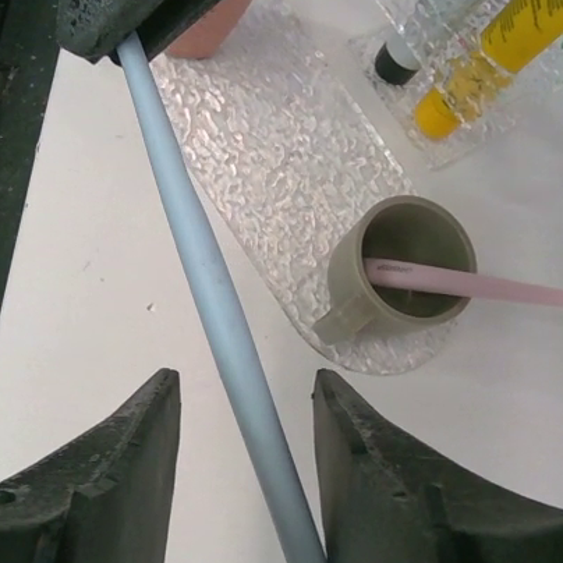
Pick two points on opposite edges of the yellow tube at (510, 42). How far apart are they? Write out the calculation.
Real size ≈ 2.8 cm
Opposite edges: (492, 22), (529, 62)
Size in pixels = √((529 − 492)² + (62 − 22)²) = 54 px
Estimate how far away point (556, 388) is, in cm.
36.3
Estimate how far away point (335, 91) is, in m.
0.371
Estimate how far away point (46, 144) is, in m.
0.310
